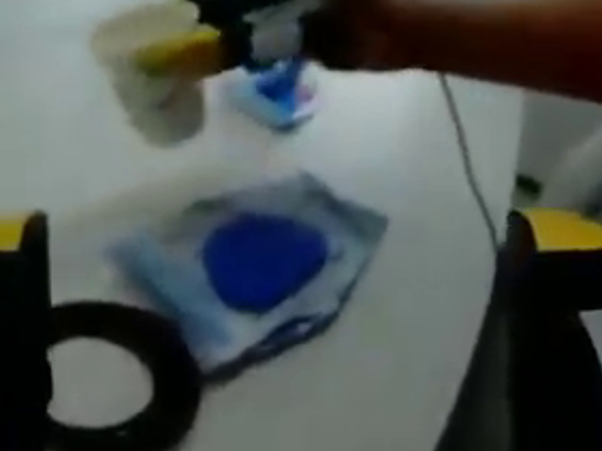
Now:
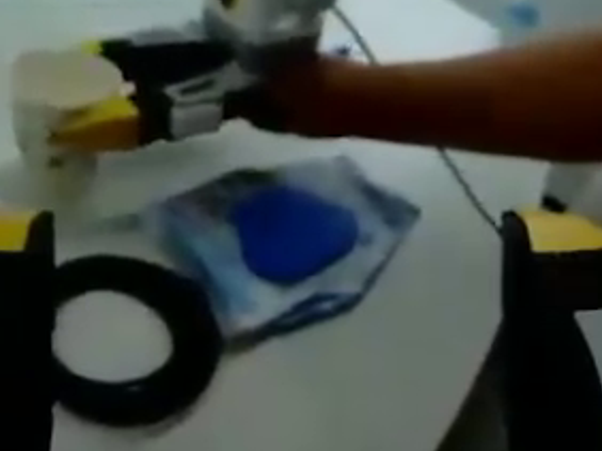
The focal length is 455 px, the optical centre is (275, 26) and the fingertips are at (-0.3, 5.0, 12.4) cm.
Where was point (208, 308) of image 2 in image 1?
[184, 345]
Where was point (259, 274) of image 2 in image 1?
[231, 304]
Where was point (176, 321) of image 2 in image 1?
[154, 362]
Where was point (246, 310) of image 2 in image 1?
[222, 343]
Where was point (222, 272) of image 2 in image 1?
[194, 307]
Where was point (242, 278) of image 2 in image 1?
[215, 311]
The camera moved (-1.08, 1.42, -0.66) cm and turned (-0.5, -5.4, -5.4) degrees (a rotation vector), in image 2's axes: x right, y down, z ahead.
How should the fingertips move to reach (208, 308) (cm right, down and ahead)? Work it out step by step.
Match in image 1: (184, 345)
Lens distortion: too large to triangulate
Depth by eye ≈ 21.6 cm
Right of the camera ≈ -3.7 cm
Down from the camera ≈ 15.7 cm
From the fingertips = (right, down, depth) - fingertips = (-3.7, 15.7, 21.6) - (-0.3, 5.0, 12.4) = (-3.4, 10.7, 9.2) cm
Would the fingertips close on that exact spot? no
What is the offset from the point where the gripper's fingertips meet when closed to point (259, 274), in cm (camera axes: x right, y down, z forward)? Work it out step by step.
Match in image 1: (231, 304)
Lens distortion: too large to triangulate
Depth by eye ≈ 26.2 cm
Right of the camera ≈ -1.0 cm
Down from the camera ≈ 16.0 cm
From the fingertips = (right, down, depth) - fingertips = (-1.0, 16.0, 26.2) - (-0.3, 5.0, 12.4) = (-0.7, 11.0, 13.8) cm
Would the fingertips close on that exact spot? no
